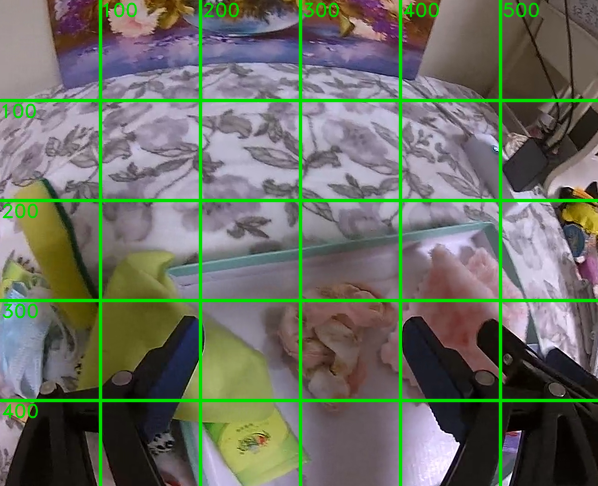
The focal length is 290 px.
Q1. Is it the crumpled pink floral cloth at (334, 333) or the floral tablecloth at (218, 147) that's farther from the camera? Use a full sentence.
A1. Seen from the camera, of the crumpled pink floral cloth at (334, 333) and the floral tablecloth at (218, 147) the further one is the floral tablecloth.

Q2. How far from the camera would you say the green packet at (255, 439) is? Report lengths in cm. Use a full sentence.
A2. Seen from the camera, the green packet at (255, 439) lies at a depth of 13.7 centimeters.

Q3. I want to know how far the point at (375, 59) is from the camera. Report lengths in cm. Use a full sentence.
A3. The point at (375, 59) has a depth from the camera of 36.3 centimeters.

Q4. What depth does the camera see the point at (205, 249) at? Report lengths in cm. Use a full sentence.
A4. From where the picture was taken, the point at (205, 249) is about 21.6 centimeters away.

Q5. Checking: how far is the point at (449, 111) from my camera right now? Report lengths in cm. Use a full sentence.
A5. The camera sees the point at (449, 111) at a depth of 37.1 centimeters.

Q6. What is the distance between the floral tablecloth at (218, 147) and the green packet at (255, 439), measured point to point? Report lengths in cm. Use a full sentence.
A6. The Euclidean distance from the floral tablecloth at (218, 147) to the green packet at (255, 439) measures 25.2 centimeters.

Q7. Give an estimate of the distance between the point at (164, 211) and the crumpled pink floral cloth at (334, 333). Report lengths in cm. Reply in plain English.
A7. Straight-line distance, the point at (164, 211) to the crumpled pink floral cloth at (334, 333): 17.2 centimeters.

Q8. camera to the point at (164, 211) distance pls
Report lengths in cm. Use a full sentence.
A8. The point at (164, 211) sits 22.6 centimeters from the camera.

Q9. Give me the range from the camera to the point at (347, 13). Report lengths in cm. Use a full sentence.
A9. The picture puts the point at (347, 13) at a depth of 29.8 centimeters.

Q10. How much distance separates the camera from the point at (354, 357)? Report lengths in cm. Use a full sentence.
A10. The point at (354, 357) has a depth from the camera of 15.9 centimeters.

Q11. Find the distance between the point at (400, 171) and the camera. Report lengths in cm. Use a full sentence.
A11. The z-distance from the camera to the point at (400, 171) is 28.6 centimeters.

